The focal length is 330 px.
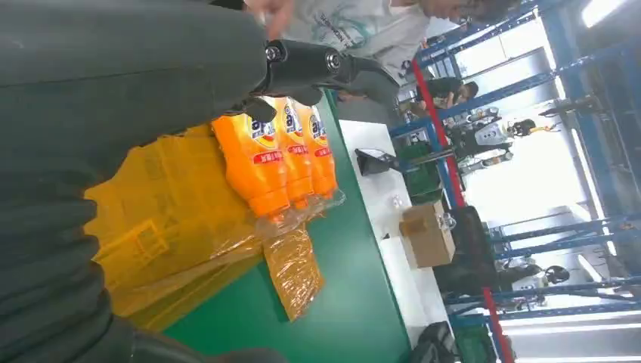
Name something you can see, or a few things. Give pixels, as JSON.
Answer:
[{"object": "sheet", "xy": [173, 243]}]

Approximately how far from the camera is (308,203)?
49.5cm

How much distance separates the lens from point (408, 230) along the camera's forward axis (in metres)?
1.11

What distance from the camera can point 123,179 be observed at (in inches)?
11.86

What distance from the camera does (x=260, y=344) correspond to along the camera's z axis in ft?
1.30

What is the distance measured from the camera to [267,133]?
42.5cm

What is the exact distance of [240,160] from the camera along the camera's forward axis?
1.311 feet

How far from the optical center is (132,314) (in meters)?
0.28

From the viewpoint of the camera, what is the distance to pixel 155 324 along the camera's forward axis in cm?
28.9
